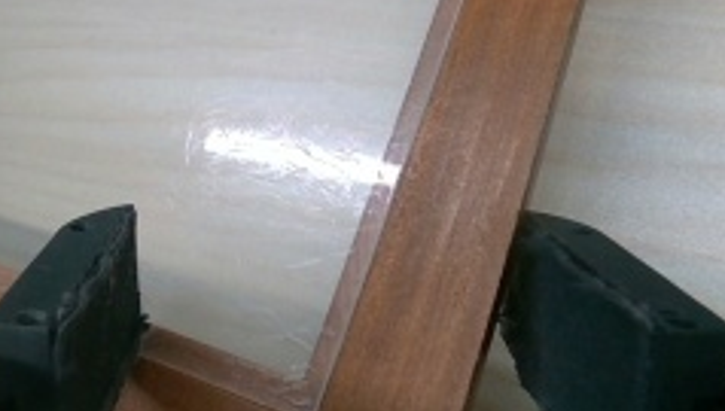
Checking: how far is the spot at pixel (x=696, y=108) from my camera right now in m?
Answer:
about 0.146 m
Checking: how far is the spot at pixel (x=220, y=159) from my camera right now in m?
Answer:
about 0.170 m
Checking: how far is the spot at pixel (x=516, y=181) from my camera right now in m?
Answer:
about 0.091 m
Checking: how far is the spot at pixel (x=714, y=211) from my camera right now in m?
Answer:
about 0.137 m
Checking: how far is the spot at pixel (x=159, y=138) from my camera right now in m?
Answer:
about 0.178 m
